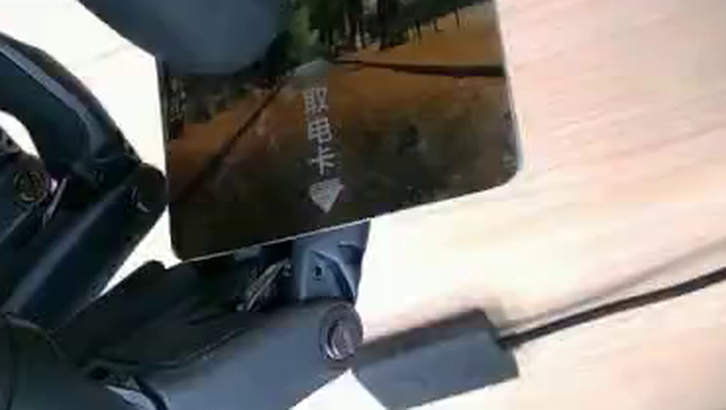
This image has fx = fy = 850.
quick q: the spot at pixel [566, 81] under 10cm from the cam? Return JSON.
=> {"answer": false}
